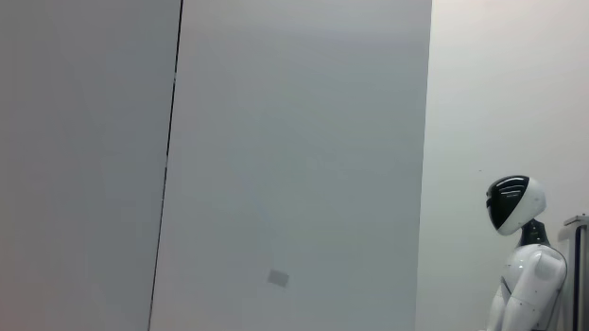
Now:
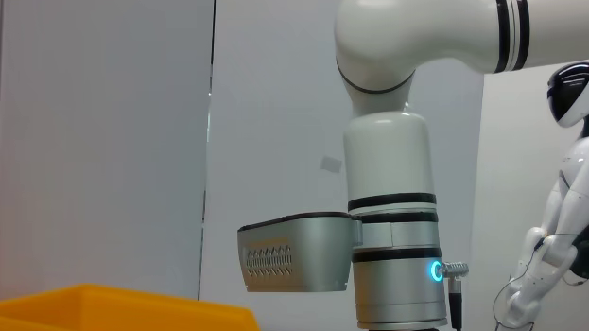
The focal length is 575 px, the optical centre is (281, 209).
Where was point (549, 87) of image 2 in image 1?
[488, 197]
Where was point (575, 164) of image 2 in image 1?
[515, 270]
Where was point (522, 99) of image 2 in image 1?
[464, 206]
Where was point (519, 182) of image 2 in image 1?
[465, 284]
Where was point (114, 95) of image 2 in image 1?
[64, 211]
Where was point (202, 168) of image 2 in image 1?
[150, 278]
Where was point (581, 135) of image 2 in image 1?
[520, 243]
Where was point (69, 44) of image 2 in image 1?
[22, 166]
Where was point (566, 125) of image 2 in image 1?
[505, 233]
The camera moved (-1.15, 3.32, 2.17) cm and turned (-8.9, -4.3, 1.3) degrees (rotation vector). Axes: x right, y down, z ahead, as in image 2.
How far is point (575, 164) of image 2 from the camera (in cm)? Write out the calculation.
Match in image 1: (515, 270)
Lens distortion: small
With the camera's turn undone = (515, 270) rotated by (8.9, 4.3, -1.3) degrees = (566, 175)
Parallax in y = 175 - 164 = 11 px
Pixels from centre = 175 - 209 = -34 px
Depth = (focal length · move down - pixels from centre · move ahead) / parallax = (575 · 3.32 - (-34) · 2.17) / 11 = (1909 - (-73.78)) / 11 = 1982.78 / 11 = 180.3 cm
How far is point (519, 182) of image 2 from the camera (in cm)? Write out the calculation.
Match in image 1: (465, 284)
Lens distortion: small
With the camera's turn undone = (465, 284) rotated by (8.9, 4.3, -1.3) degrees = (513, 190)
Parallax in y = 190 - 182 = 8 px, too small to triangulate
Depth by eye ≈ 241.3 cm
